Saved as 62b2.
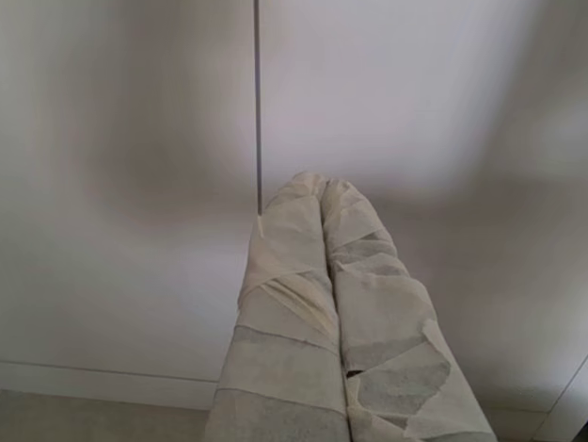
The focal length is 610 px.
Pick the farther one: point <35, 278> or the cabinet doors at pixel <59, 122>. point <35, 278>
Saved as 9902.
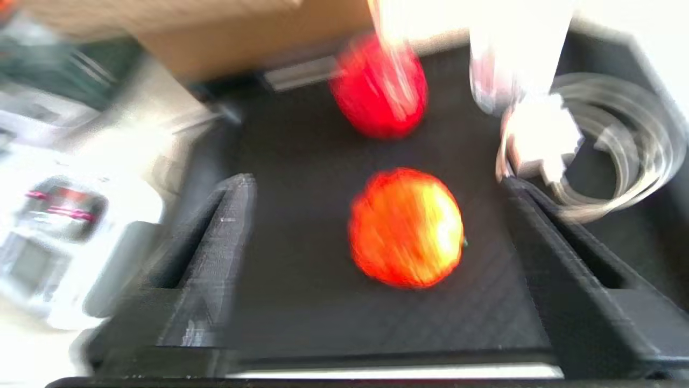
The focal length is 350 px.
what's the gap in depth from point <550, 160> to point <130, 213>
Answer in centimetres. roughly 8.6 cm
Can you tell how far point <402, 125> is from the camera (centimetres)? roughly 34.4 cm
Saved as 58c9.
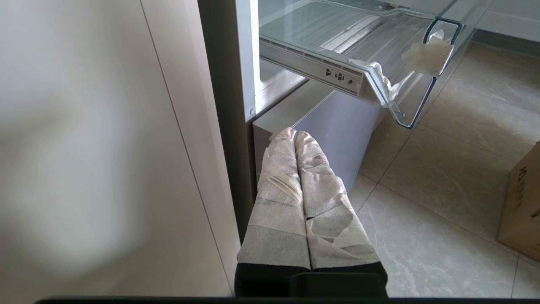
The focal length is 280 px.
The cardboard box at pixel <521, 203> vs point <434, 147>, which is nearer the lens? the cardboard box at pixel <521, 203>
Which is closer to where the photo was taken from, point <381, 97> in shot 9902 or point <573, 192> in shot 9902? point <573, 192> in shot 9902
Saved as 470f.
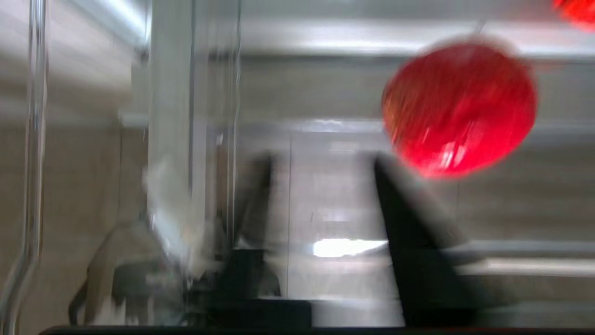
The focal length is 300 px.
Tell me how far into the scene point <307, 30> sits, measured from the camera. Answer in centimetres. roughly 28.6 cm
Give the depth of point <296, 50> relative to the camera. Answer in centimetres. roughly 30.9 cm
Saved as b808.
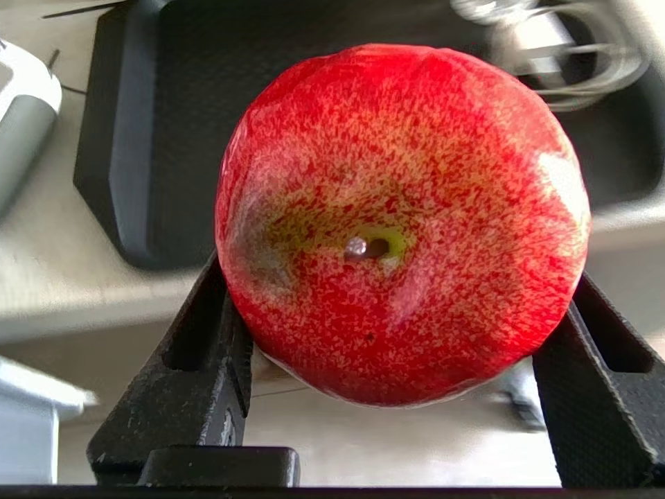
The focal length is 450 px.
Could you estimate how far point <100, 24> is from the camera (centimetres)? roughly 40.5 cm
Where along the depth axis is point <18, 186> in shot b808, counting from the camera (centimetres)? roughly 36.3 cm
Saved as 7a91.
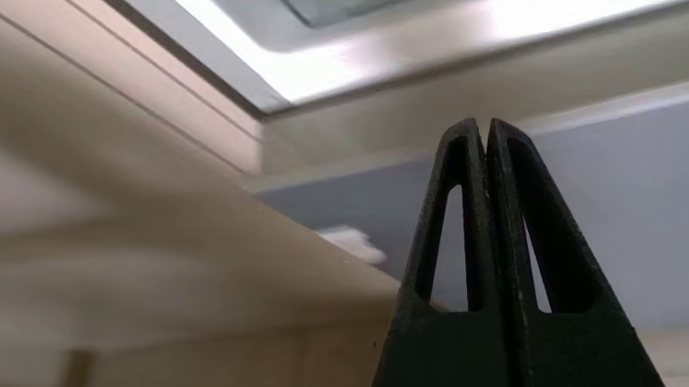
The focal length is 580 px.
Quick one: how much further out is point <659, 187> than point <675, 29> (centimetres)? roughly 10.8 cm
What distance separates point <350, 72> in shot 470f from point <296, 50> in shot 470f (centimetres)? roughly 6.1 cm
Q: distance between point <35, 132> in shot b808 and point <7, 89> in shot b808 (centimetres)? roughly 3.4 cm
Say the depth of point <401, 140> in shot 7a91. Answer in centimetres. roughly 42.4 cm
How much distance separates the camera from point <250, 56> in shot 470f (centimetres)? roughly 30.3 cm
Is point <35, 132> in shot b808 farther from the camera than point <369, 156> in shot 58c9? no
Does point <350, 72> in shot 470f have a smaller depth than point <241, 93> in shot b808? yes
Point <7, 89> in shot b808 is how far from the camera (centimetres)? roughly 33.6 cm
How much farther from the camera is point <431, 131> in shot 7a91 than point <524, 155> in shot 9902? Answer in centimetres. 12.4 cm
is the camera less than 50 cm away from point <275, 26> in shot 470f yes
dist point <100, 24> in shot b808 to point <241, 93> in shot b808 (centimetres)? roughly 14.4 cm
